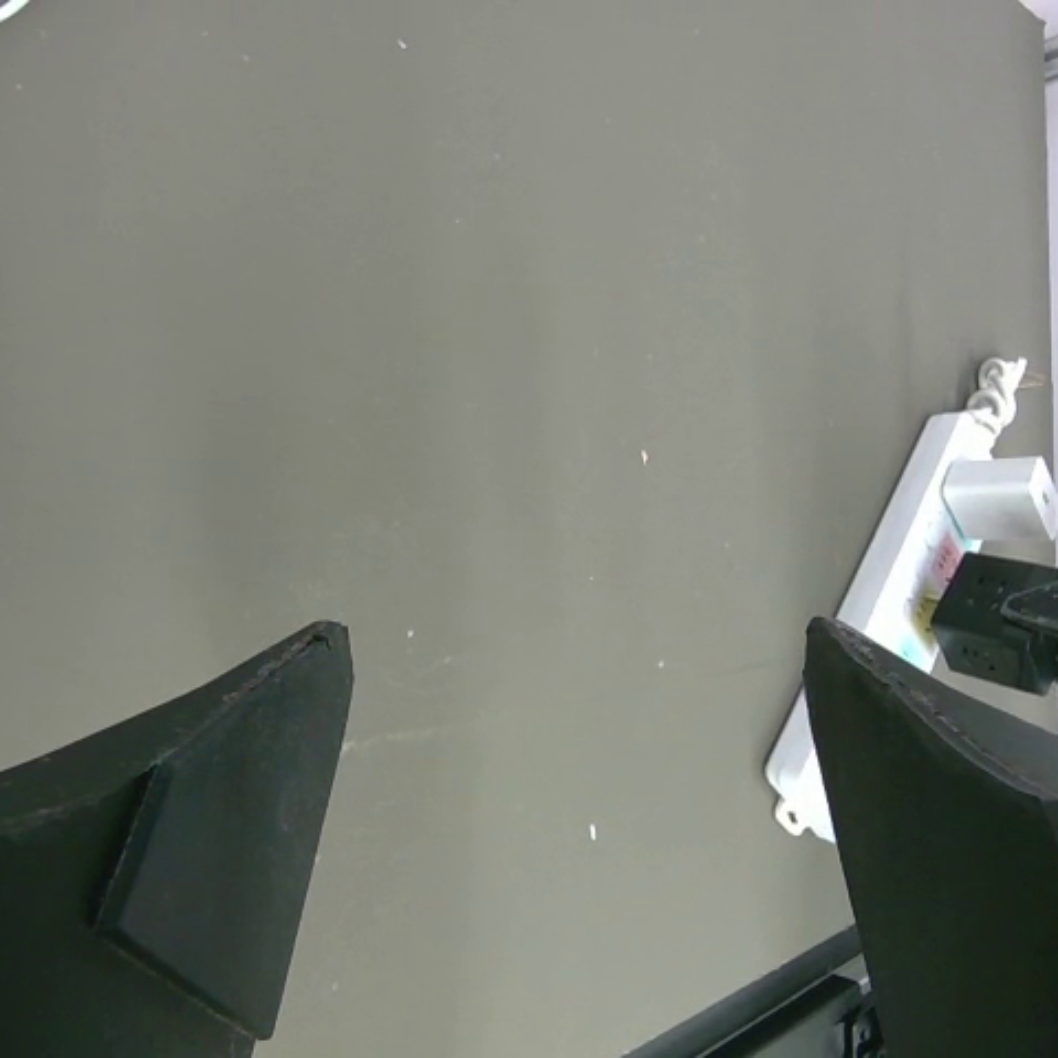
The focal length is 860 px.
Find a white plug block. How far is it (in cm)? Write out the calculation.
Location: (995, 497)
Opposite edges: (1001, 459), (1001, 538)
Apparent span = 538 - 459 = 79 px
Real span ≈ 5.4 cm
Depth = focal length × real span / apparent span = 860 × 5.4 / 79 = 58.8 cm
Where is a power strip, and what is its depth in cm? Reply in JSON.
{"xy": [918, 549], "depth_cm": 55.5}
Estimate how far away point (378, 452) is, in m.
0.34
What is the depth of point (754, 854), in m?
0.49
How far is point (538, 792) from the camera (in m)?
0.39
